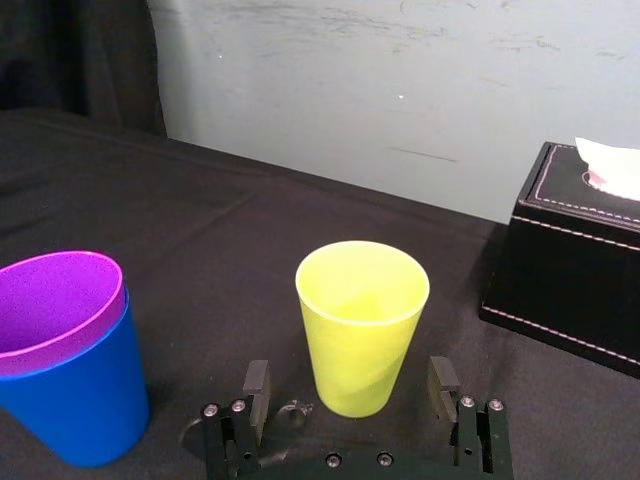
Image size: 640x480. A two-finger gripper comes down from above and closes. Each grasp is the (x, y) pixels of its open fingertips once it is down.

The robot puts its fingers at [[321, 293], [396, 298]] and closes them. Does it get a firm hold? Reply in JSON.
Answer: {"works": false, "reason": "too_narrow"}

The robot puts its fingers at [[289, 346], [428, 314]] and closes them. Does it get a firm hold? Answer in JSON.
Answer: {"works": true}

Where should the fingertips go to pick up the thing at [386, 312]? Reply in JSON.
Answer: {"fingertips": [[278, 315], [440, 331]]}

